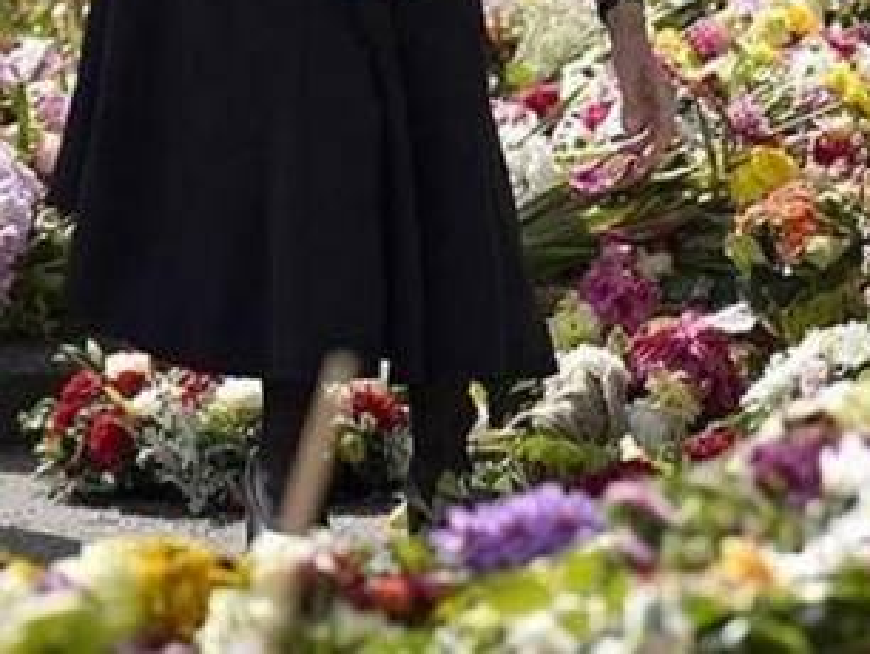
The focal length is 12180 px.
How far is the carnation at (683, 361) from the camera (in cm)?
1633.8
